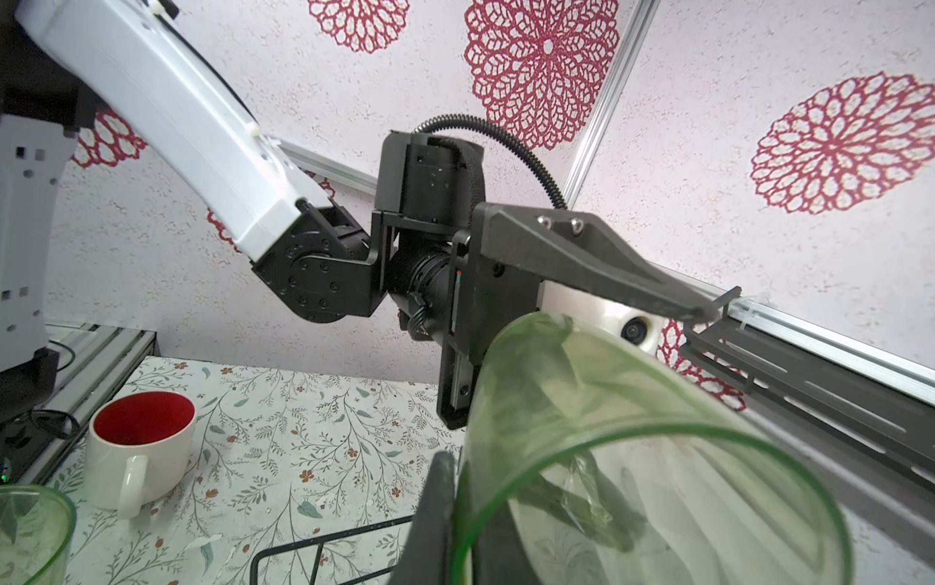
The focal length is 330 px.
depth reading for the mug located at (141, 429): 37.6 cm
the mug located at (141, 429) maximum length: 12.5 cm
